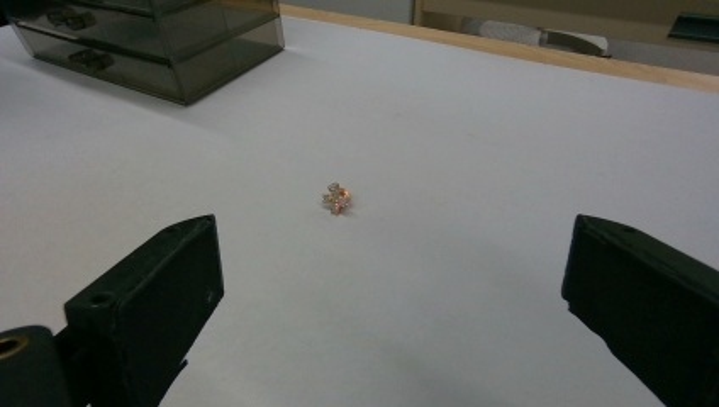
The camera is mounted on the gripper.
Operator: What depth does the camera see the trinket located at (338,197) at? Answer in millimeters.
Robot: 207mm.
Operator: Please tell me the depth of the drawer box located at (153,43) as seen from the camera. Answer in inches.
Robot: 10.7in.
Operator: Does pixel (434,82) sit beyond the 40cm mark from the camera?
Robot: No.
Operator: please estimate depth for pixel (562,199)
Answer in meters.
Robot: 0.213m.
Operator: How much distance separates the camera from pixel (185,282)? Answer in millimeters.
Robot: 76mm.
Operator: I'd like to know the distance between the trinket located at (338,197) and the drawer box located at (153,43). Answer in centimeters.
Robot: 19.4cm.
